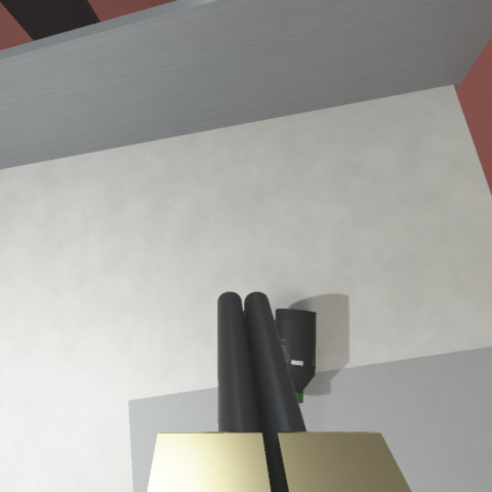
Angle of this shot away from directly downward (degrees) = 18
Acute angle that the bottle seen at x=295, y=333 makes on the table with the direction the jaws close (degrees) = 84
